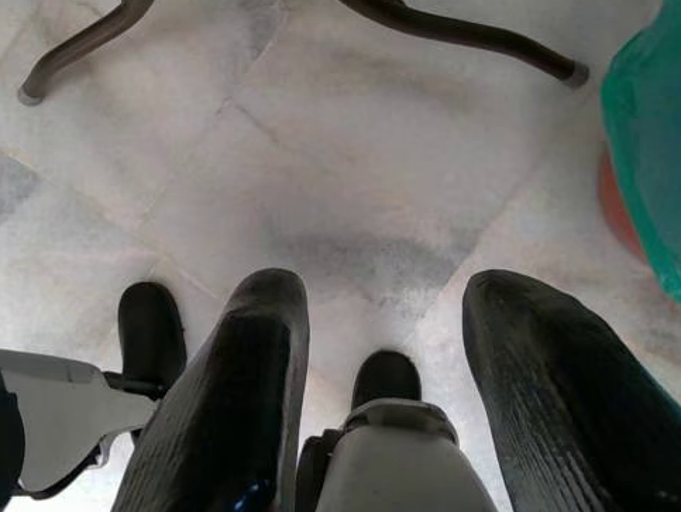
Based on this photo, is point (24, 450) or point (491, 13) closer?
point (24, 450)

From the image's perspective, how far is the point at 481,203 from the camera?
0.641m

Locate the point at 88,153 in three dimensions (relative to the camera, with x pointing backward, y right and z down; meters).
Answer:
(-0.668, -0.305, -0.124)

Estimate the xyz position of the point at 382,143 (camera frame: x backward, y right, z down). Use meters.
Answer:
(-0.651, 0.047, -0.128)

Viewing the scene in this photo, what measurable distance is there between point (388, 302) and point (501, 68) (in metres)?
0.291

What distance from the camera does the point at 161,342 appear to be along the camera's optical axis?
23.64 inches

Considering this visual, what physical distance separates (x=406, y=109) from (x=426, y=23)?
13.8 centimetres

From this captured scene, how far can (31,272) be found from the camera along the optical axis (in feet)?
2.164

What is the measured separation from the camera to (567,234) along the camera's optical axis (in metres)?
0.634

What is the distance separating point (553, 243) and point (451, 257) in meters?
0.109

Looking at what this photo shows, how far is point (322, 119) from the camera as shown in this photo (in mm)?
656

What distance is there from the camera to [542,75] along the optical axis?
646 mm

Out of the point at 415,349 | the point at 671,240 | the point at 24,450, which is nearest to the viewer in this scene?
the point at 24,450

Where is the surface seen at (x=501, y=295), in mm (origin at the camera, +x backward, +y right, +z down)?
(-90, 25, 6)

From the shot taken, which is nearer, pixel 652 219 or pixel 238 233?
pixel 652 219

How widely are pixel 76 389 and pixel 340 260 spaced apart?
12.71 inches

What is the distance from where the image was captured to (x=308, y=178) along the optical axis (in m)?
0.652

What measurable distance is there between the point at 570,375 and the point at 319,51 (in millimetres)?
647

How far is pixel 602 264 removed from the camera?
2.071 feet

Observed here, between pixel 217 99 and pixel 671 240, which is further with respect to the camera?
pixel 217 99

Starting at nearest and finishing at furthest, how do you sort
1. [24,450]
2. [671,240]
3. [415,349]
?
[24,450], [671,240], [415,349]

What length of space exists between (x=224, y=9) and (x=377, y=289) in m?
0.380

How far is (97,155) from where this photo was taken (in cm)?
66.7
